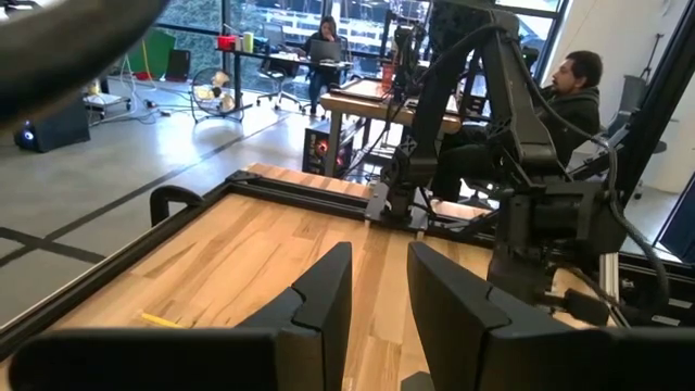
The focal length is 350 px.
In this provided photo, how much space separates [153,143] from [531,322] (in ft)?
13.144

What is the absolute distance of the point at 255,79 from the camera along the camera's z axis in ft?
15.209

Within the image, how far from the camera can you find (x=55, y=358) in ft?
0.117

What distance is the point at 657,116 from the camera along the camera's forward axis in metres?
0.540

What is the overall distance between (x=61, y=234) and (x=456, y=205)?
228.1cm

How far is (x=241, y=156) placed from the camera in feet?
11.329

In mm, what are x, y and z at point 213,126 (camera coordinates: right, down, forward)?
(-1632, -869, 4191)

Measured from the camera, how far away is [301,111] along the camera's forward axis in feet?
15.405

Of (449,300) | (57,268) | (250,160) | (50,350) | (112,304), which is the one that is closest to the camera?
(50,350)

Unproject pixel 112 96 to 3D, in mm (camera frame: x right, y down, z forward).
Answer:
(-2902, -1260, 4253)

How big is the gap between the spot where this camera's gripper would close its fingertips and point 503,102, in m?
0.399

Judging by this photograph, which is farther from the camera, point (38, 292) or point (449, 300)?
point (38, 292)

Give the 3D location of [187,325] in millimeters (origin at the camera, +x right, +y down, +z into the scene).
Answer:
(-203, 157, 435)

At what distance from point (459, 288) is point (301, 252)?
21.59 inches

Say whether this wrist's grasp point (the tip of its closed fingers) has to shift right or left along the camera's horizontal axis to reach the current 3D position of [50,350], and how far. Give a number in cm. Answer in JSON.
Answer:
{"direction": "left", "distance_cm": 4.1}

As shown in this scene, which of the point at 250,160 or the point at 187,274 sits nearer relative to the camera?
the point at 187,274

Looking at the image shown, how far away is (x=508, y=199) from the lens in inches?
16.00

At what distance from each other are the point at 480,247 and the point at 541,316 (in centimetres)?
68.2

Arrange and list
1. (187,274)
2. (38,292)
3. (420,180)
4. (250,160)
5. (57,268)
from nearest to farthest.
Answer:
(187,274), (420,180), (38,292), (57,268), (250,160)

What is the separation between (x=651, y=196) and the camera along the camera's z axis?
3.687 meters

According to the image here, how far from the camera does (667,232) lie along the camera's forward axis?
8.670 ft

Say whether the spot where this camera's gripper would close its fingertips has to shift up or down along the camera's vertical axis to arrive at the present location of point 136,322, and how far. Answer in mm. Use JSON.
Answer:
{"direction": "down", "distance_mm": 132}

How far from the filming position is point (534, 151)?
40.9 centimetres

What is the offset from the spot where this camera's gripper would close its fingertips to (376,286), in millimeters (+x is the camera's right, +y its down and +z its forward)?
(31, 117, 443)

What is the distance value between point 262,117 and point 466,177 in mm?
3461

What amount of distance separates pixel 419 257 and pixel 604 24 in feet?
15.057

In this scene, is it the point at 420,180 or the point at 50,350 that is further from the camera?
the point at 420,180
